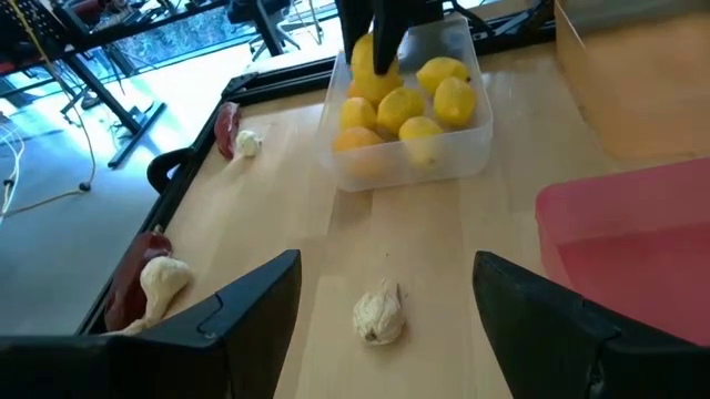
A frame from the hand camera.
1. Pixel x=235, y=136 is it farther from camera than the white garlic bulb at x=378, y=313?
yep
2. Pixel x=325, y=185 is how far from the camera? Give it in mm.
444
3. Give me the depth of pixel x=145, y=186. Give it in mm.
2272
4. What's the as-the-crow-flies distance from pixel x=241, y=155 to the white garlic bulb at x=378, y=313? Give it in mm.
366
5. Which has the larger distance to the camera, pixel x=85, y=49 or pixel x=241, y=155?
pixel x=85, y=49
6. Are the camera and pixel x=312, y=24 separated by more than 4500 mm?
nope
